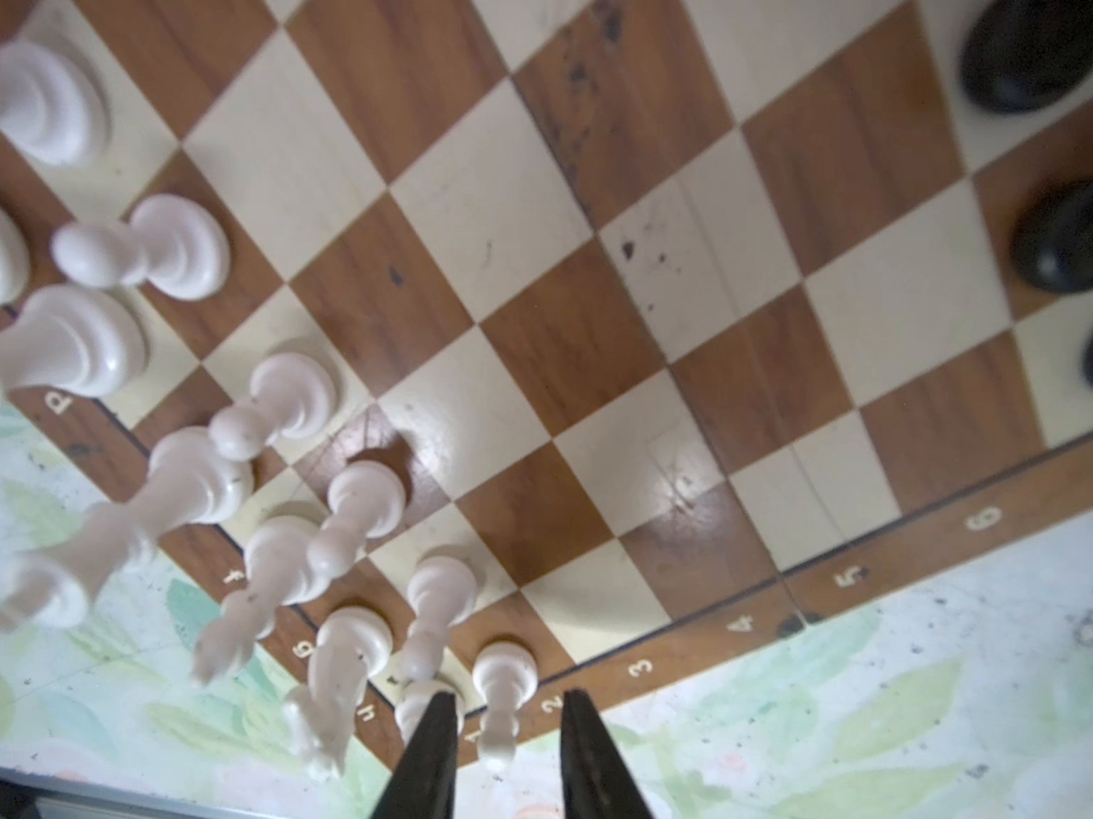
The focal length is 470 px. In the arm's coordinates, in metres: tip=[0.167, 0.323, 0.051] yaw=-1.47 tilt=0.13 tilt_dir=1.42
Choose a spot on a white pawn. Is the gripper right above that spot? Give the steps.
White pawn: pixel (506, 677)
Spot straight below the gripper: (514, 629)
Offset right in the picture: about -0.001 m
Offset up in the picture: about -0.010 m
Picture right, in the arm's axes = (cos(yaw), sin(yaw)) = (cos(-1.47), sin(-1.47)) = (0.101, -0.995)
Picture up, in the arm's axes = (-sin(yaw), cos(yaw)) = (0.995, 0.101)
Move = offset right * picture right + offset up * picture up = -0.001 * (0.101, -0.995) + (-0.010) * (0.995, 0.101) = (-0.010, 0.000) m
New position = tip + move = (0.167, 0.323) + (-0.010, 0.000) = (0.157, 0.323) m
Length of the move = sqrt((-0.010)^2 + 0.000^2) = 0.010 m
Lined up (within 0.02 m)? 0.010 < 0.02, so yes
